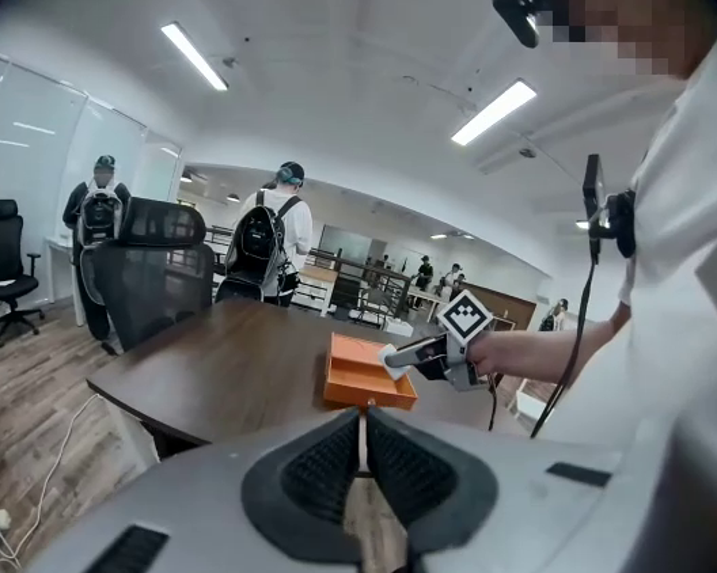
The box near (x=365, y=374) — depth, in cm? 59.5cm
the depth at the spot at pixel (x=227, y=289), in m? 1.086m
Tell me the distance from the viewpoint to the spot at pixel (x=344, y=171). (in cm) 323.7cm
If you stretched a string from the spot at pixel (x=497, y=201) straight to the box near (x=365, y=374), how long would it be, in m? 4.475m
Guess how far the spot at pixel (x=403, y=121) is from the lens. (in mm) 2882mm
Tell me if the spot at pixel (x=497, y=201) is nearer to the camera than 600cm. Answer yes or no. yes
